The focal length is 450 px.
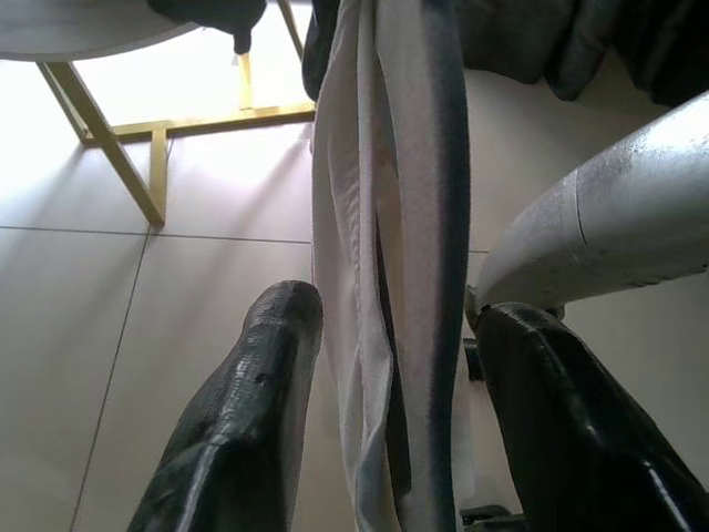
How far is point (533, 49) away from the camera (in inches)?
39.84

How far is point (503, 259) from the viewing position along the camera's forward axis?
0.392 metres

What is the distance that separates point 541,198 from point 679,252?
116mm

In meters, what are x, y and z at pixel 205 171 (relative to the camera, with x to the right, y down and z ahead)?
(-0.336, -0.206, 0.959)

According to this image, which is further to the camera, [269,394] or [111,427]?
[111,427]

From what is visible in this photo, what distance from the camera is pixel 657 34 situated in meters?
0.970

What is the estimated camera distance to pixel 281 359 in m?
0.068

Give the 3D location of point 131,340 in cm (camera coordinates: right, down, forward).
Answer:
(-42.4, 13.7, 81.6)

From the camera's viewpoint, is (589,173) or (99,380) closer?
(589,173)

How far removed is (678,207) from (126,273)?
2.874ft

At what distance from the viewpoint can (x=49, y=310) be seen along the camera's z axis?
2.731ft

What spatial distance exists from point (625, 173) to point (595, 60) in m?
0.889

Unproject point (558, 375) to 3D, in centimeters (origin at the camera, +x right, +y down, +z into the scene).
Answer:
(3.0, 1.7, 6.8)

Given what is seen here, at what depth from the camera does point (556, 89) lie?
1058 millimetres

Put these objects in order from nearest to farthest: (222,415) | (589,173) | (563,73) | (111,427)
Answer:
(222,415) < (589,173) < (111,427) < (563,73)

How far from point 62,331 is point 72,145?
417mm

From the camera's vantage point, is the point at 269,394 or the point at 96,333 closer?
the point at 269,394

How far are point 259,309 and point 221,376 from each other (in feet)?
0.061

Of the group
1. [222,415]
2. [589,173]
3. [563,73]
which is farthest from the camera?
[563,73]

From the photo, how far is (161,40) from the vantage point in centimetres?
52.1

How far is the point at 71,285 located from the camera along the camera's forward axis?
0.847 m

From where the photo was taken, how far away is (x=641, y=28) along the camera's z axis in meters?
1.008

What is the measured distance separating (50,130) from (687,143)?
1162 mm
